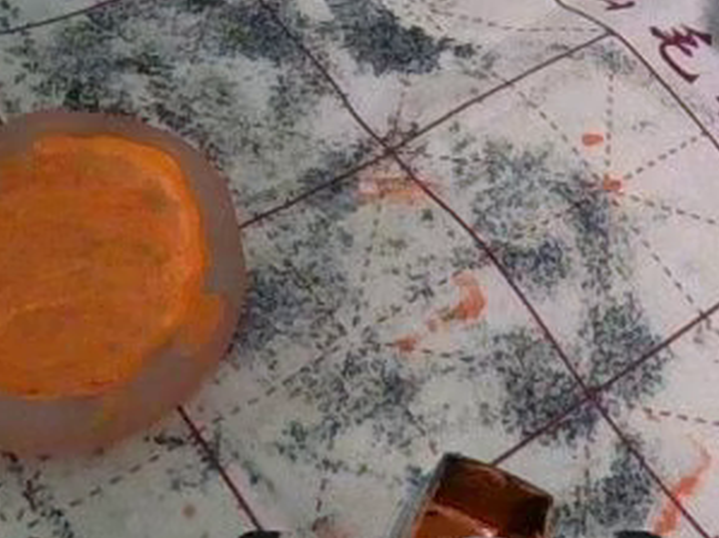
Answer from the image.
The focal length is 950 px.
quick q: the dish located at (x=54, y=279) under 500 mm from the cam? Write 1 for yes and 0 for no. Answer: 1
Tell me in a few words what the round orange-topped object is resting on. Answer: a stained sheet with grid lines
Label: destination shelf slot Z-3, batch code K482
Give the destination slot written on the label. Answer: shelf slot Z-3
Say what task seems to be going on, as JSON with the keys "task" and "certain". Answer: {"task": "handling a shiny brown boxy object near the gripper", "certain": false}
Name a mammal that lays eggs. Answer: The echidna is a mammal that lays eggs.
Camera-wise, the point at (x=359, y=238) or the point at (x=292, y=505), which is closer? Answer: The point at (x=292, y=505).
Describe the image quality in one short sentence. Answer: The picture is a little soft and grainy, but the main shapes are clear.
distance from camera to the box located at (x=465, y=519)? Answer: 210 mm.
